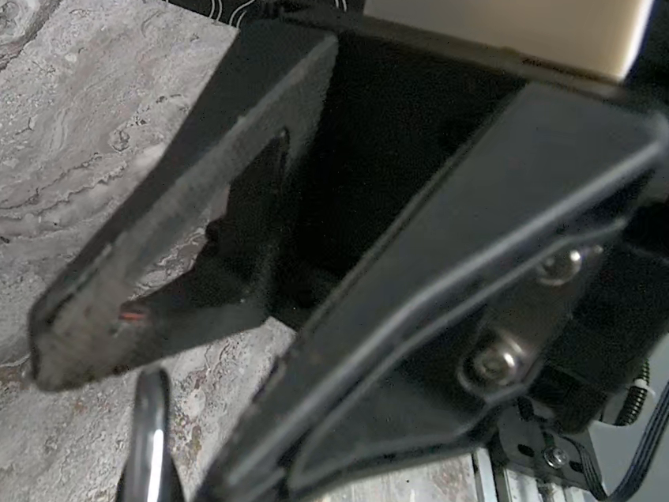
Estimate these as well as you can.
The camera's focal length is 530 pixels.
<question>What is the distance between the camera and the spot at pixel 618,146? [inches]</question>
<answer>About 4 in</answer>
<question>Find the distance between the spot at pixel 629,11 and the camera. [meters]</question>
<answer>About 0.11 m</answer>
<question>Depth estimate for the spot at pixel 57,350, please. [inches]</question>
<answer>About 3 in</answer>
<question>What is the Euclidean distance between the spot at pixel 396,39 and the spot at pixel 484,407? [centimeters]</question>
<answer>About 7 cm</answer>
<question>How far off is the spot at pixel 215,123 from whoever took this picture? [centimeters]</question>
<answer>About 9 cm</answer>
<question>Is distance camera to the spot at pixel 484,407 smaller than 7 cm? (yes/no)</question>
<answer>No</answer>
